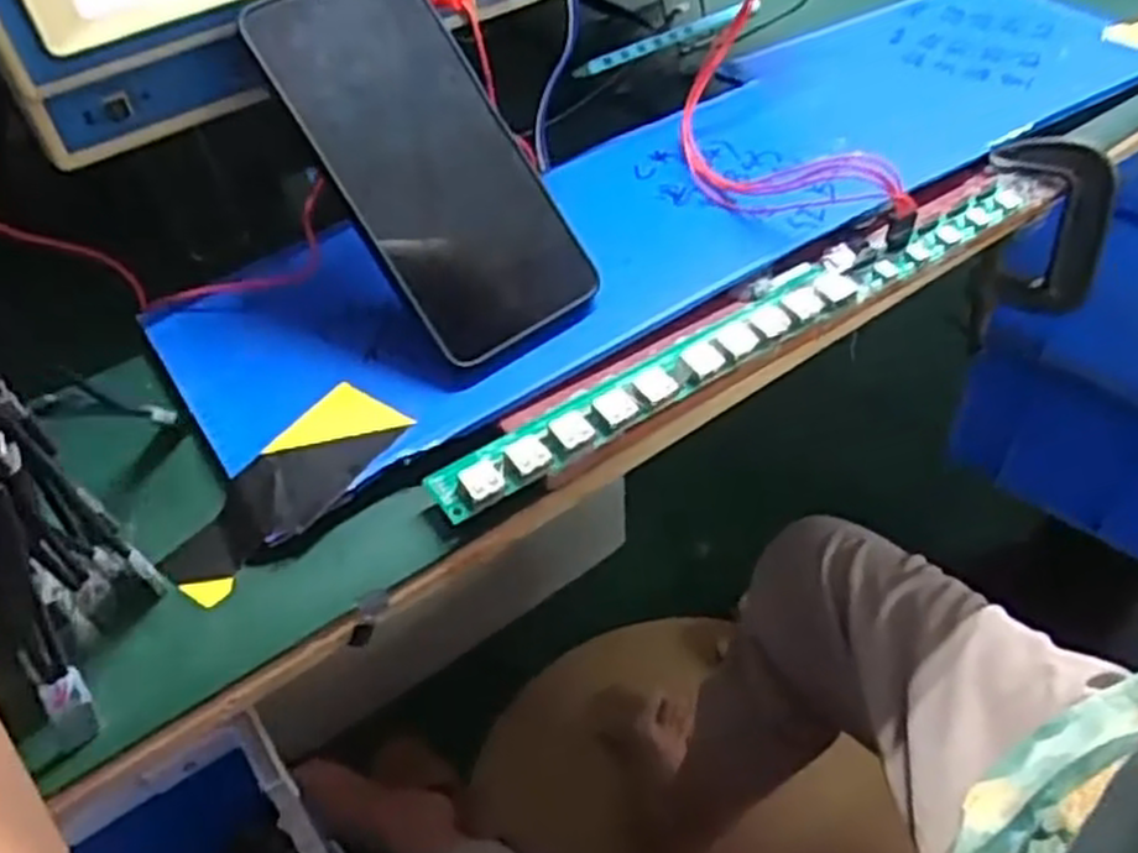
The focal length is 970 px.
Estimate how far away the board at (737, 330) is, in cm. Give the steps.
Edges: (430, 500), (1019, 179)
Physical size ≈ 28.3 cm
Apparent size = √((1019 − 430)² + (500 − 179)²) = 671 px
Depth = focal length × physical size / apparent size = 970 × 28.3 / 671 = 40.9 cm
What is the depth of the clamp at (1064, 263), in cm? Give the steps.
Edges: (1006, 143), (977, 349)
Physical size ≈ 10.7 cm
Apparent size = √((1006 − 977)² + (349 − 143)²) = 208 px
Depth = focal length × physical size / apparent size = 970 × 10.7 / 208 = 49.9 cm
